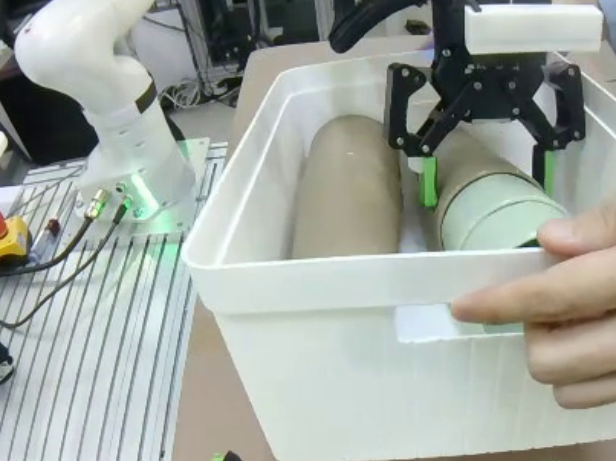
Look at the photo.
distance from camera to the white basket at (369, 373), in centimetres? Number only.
26.6
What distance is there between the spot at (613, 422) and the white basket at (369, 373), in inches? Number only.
6.0
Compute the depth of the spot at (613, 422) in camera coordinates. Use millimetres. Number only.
271
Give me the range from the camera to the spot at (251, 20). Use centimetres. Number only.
256.1
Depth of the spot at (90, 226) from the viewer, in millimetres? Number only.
875
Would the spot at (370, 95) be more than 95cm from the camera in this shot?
nope
